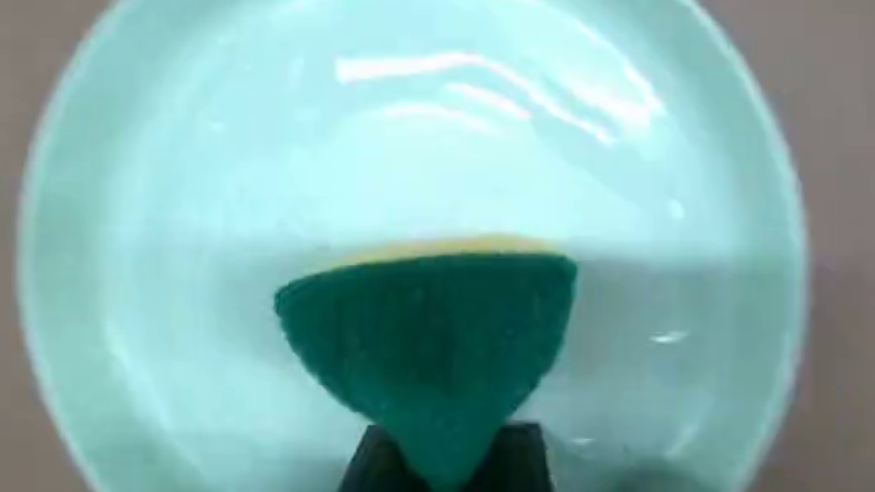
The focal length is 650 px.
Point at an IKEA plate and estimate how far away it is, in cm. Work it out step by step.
Location: (107, 184)
Edges: (18, 215), (800, 208)
Apparent size = sqrt((800 - 18)^2 + (215 - 208)^2) = 782 px
Actual size ≈ 18.5 cm
Depth = focal length * actual size / apparent size = 650 * 18.5 / 782 = 15.4 cm
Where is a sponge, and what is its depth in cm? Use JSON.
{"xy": [429, 329], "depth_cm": 13.0}
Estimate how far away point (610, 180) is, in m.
0.159
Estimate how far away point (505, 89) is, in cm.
15.9
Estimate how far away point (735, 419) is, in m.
0.152
